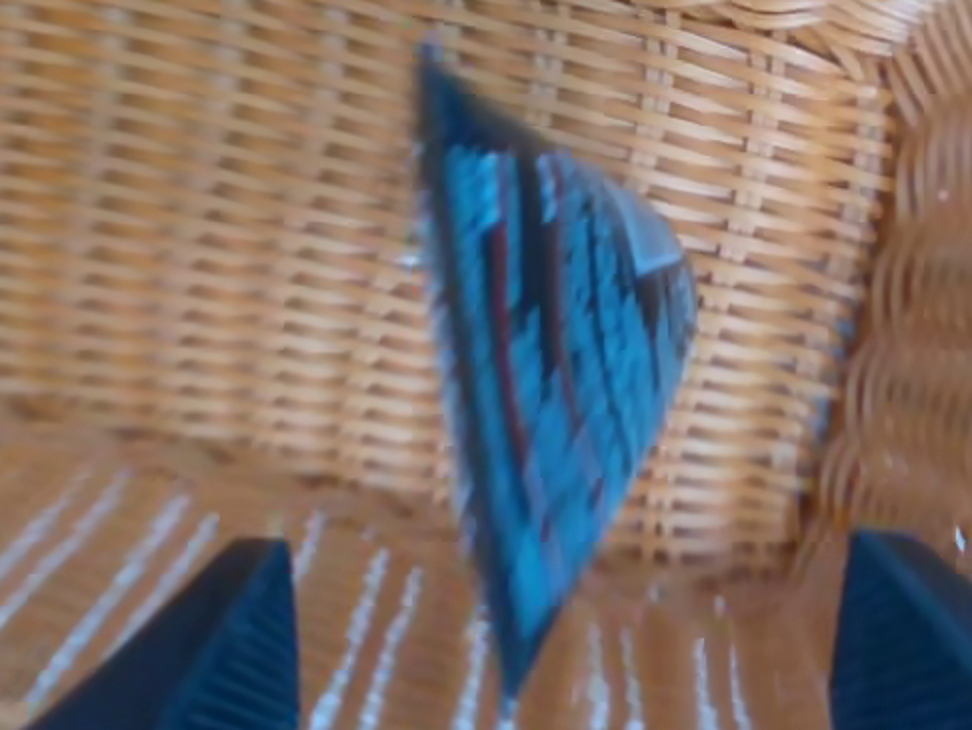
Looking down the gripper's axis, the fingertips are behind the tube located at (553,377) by 5 cm.
